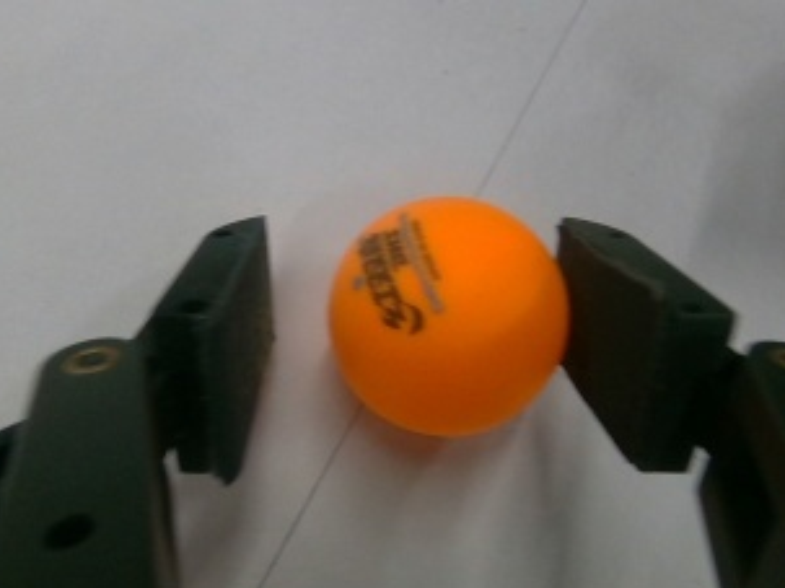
Looking at the picture, what's the actual width of the orange ping-pong ball?
3.6 centimeters

